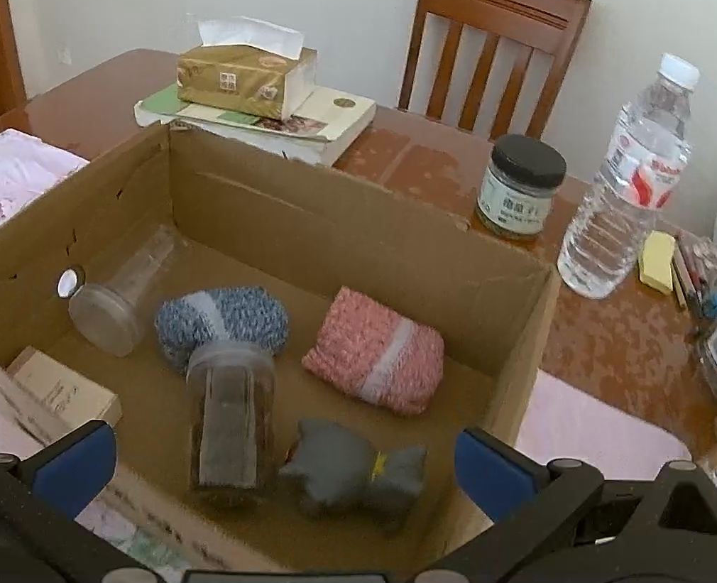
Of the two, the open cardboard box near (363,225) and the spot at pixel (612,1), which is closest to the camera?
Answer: open cardboard box near (363,225)
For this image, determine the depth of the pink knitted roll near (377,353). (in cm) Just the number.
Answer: 32.0
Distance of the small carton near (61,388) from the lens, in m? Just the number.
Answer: 0.273
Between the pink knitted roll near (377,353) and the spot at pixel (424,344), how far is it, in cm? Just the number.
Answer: 3.3
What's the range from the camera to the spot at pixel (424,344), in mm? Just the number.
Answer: 332
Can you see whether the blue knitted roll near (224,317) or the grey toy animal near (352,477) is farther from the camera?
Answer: blue knitted roll
